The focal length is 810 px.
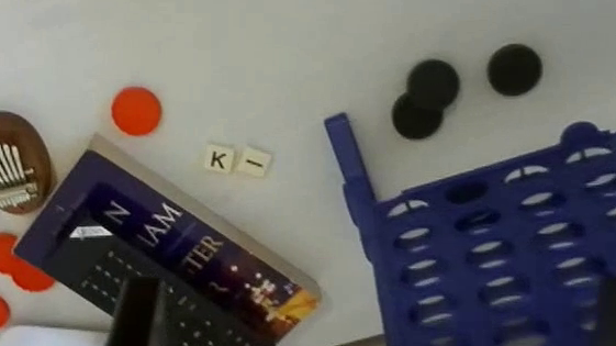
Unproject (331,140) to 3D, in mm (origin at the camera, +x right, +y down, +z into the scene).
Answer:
(14, -21, 522)

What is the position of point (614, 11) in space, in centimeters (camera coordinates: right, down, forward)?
(18.0, -9.5, 50.0)

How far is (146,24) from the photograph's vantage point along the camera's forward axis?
19.33 inches

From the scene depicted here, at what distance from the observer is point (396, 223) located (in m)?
0.480

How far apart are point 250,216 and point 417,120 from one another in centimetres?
13.2

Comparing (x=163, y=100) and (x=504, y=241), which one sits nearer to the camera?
(x=504, y=241)

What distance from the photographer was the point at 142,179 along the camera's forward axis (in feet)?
1.777

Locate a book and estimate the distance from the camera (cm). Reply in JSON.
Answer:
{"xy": [228, 253], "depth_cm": 54.4}

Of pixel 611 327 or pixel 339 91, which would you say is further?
pixel 339 91

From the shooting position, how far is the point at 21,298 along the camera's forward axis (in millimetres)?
579

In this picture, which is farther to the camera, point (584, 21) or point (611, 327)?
point (584, 21)

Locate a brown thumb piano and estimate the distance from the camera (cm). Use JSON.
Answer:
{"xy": [4, 163], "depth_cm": 51.0}

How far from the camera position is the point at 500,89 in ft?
1.691

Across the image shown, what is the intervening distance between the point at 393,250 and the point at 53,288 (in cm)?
26.6

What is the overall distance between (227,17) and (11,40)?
13.7 cm

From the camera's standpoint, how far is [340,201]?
21.83 inches

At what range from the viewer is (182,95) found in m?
0.514

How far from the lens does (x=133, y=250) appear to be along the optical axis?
50.4 cm

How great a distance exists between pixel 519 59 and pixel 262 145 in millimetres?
168
